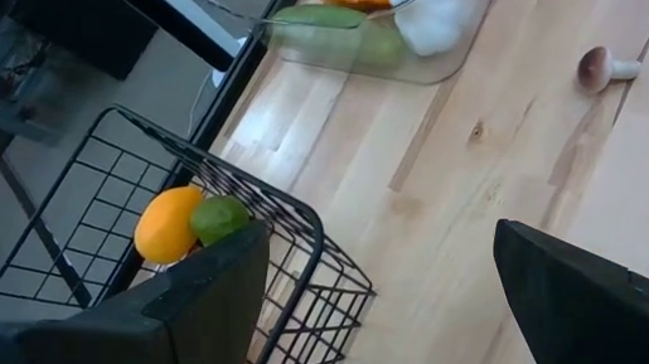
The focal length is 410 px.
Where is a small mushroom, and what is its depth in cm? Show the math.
Location: (601, 71)
Endpoints: (599, 47), (612, 80)
Size in the image = √((612 − 599)² + (80 − 47)²) = 35 px
Real size ≈ 2.3 cm
Distance = focal length × real size / size in the image = 410 × 2.3 / 35 = 26.9 cm
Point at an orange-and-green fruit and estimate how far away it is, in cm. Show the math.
Location: (164, 238)
Endpoints: (161, 264), (173, 188)
Size in the image = √((173 − 161)² + (264 − 188)²) = 77 px
Real size ≈ 7.2 cm
Distance = focal length × real size / size in the image = 410 × 7.2 / 77 = 38.3 cm
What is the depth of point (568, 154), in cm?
27.5
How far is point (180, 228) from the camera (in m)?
0.376
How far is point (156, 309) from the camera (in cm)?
6.1
